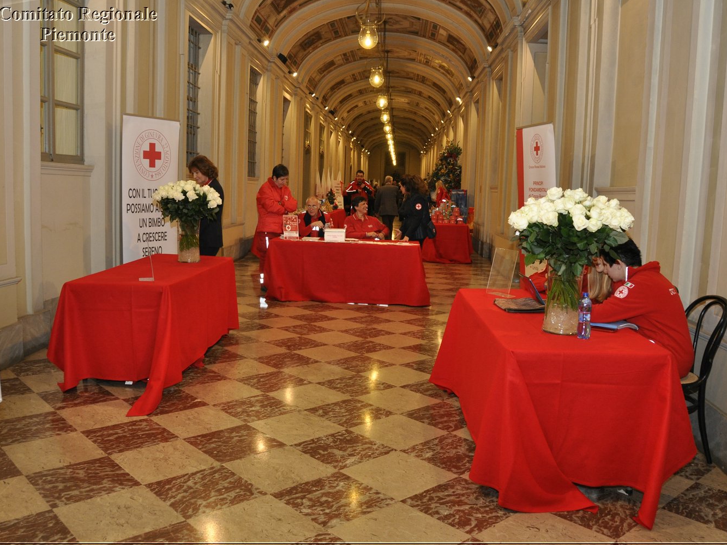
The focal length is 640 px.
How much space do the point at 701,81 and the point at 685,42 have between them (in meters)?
0.39

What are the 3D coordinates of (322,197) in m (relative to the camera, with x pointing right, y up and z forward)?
(-0.91, 1.64, 14.12)

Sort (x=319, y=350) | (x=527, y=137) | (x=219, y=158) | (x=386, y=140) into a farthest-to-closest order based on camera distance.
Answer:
(x=386, y=140) > (x=219, y=158) > (x=527, y=137) > (x=319, y=350)

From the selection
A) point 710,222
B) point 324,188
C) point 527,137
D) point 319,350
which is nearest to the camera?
point 710,222

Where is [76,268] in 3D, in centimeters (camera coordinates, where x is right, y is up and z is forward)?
(-269, 4, 604)

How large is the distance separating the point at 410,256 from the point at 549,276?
171 inches

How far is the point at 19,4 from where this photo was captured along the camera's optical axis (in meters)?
4.65

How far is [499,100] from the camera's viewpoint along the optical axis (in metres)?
13.0

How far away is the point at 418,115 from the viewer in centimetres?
2968

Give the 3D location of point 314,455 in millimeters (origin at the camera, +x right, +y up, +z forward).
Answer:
(-252, -942, 3290)

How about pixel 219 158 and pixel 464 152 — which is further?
pixel 464 152

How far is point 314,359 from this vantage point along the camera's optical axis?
5.14 m

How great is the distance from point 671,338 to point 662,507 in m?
0.80

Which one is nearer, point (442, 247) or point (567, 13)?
point (567, 13)

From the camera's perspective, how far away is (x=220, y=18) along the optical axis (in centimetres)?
1004

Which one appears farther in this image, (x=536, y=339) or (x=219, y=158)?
(x=219, y=158)

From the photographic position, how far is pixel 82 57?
6.05 metres

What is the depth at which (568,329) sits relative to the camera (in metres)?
3.02

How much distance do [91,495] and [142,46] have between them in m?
5.59

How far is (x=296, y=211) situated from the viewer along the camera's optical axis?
9.03 m

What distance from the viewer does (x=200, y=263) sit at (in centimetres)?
526

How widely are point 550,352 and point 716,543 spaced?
0.99 meters

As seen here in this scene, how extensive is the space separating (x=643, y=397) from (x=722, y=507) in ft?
2.27
